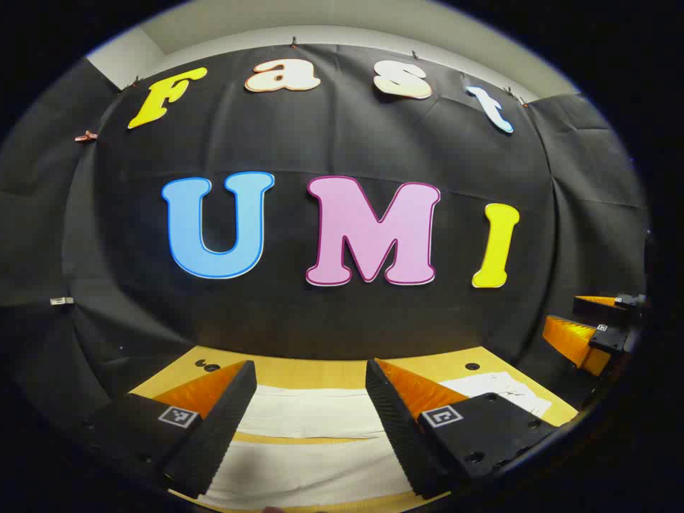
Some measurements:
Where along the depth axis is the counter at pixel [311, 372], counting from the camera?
584 millimeters

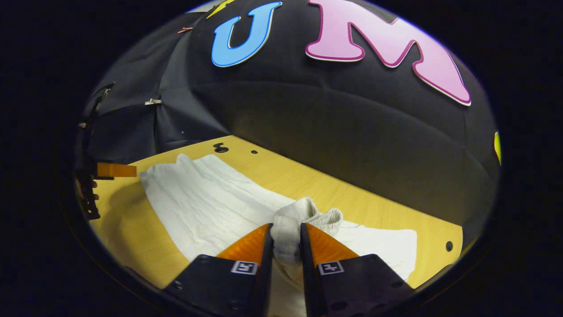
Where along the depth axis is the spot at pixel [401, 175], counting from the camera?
269 millimeters

